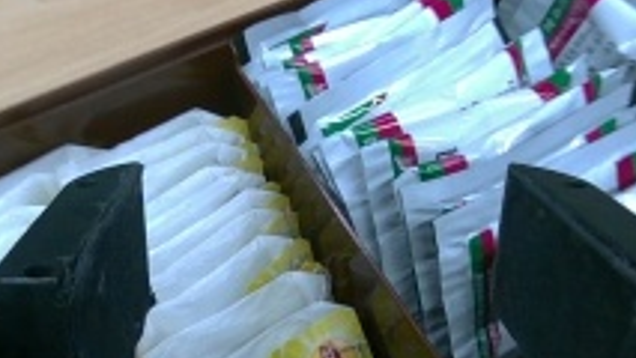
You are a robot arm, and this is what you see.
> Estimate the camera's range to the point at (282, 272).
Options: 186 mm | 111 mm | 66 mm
186 mm
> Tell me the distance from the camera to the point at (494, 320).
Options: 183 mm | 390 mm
183 mm
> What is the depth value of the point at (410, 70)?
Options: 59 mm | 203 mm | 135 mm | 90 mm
203 mm
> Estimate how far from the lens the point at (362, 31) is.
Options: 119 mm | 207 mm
207 mm
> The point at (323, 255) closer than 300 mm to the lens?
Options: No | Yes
Yes
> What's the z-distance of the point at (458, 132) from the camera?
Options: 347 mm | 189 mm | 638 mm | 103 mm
189 mm
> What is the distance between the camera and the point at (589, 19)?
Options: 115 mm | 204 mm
204 mm
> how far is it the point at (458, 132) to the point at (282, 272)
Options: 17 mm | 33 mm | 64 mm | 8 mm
64 mm
